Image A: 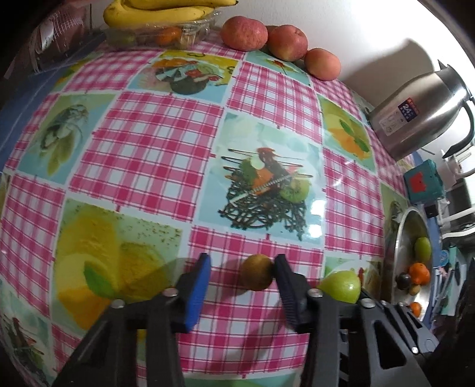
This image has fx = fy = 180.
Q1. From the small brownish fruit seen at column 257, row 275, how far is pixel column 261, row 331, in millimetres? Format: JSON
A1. {"result_mm": 56}

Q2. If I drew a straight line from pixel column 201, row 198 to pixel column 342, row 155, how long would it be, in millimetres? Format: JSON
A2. {"result_mm": 184}

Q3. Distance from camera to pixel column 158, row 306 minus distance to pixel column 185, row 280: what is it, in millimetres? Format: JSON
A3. {"result_mm": -21}

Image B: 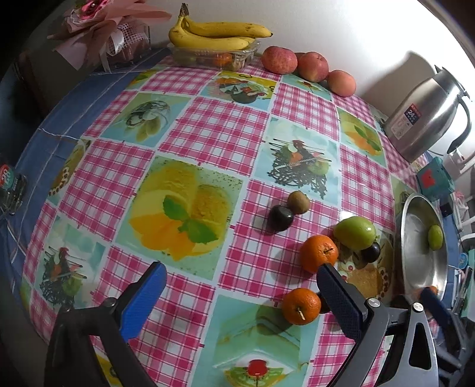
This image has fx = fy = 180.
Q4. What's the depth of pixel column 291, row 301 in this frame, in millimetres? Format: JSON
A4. {"result_mm": 141}

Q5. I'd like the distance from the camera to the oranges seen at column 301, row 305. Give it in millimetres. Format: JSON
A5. {"result_mm": 136}

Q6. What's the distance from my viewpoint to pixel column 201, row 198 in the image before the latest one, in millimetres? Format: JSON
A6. {"result_mm": 140}

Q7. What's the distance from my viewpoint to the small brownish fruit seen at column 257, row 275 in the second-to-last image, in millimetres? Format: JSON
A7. {"result_mm": 115}

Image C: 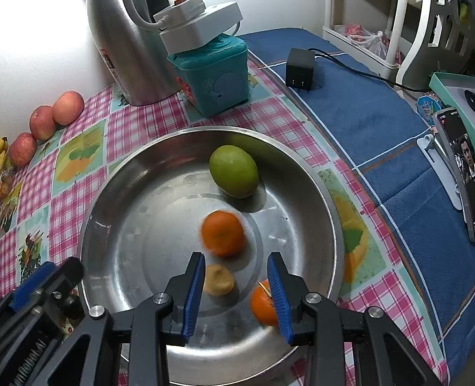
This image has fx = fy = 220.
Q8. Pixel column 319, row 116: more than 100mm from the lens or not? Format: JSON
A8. {"result": true}

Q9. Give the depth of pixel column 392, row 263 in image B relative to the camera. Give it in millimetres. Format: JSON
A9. {"result_mm": 191}

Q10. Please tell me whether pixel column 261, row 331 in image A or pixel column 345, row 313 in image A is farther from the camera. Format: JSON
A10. {"result": "pixel column 261, row 331 in image A"}

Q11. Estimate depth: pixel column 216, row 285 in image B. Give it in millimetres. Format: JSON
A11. {"result_mm": 160}

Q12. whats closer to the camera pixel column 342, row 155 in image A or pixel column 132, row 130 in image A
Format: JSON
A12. {"result": "pixel column 132, row 130 in image A"}

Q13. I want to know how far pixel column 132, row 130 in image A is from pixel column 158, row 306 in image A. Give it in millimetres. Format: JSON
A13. {"result_mm": 148}

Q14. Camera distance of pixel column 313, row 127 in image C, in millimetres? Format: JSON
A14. {"result_mm": 230}

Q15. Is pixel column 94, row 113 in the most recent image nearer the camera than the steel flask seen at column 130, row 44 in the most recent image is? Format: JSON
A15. {"result": false}

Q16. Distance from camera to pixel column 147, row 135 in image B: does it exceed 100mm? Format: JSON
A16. {"result": true}

